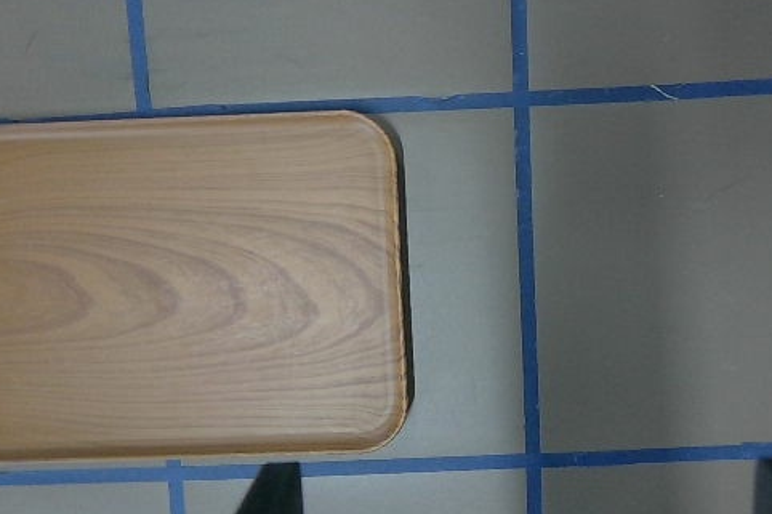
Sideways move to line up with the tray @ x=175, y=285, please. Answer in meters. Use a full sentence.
The side-to-side move that centers the gripper on the tray @ x=175, y=285 is 0.206 m left.
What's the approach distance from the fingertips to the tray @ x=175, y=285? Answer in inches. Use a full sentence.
The forward offset of the tray @ x=175, y=285 from the gripper's fingertips along the tool axis is 12.9 in.
